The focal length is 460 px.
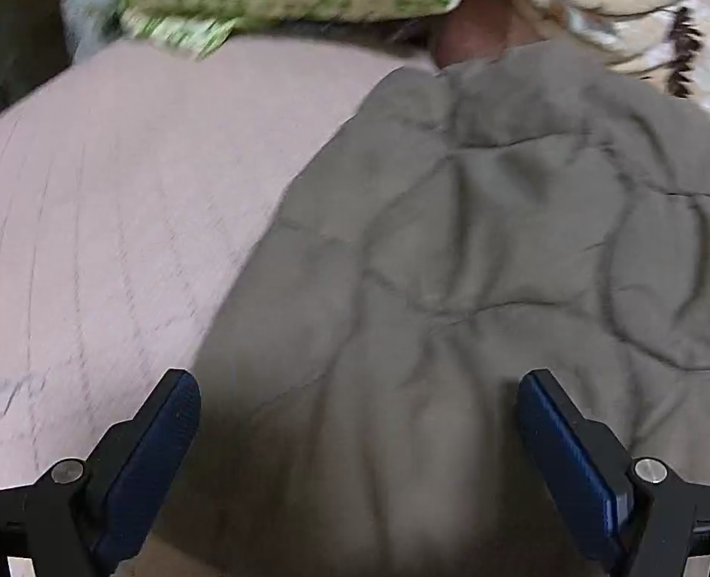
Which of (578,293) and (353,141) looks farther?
(353,141)

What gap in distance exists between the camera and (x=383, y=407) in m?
0.129

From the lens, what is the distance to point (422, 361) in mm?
139

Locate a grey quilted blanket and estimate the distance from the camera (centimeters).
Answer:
[588,289], 14.0 centimeters

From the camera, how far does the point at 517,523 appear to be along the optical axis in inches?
4.10

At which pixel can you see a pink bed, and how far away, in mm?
(47, 228), 290 mm

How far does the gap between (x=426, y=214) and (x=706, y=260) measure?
116mm

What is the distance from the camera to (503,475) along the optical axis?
0.112 m

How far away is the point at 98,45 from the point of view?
750mm

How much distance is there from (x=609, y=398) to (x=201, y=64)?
1.852 feet

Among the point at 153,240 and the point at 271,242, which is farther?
the point at 153,240

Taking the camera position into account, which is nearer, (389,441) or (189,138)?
(389,441)

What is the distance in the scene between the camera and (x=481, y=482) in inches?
4.41

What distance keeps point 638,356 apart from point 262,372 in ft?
0.385

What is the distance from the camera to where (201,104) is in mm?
435

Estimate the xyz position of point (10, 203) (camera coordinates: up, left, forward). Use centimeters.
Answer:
(6.6, 29.6, 31.3)

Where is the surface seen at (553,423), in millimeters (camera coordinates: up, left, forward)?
(-31, -43, 93)

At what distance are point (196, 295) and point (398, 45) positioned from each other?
1.596 ft

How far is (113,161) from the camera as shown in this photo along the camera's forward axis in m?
0.359
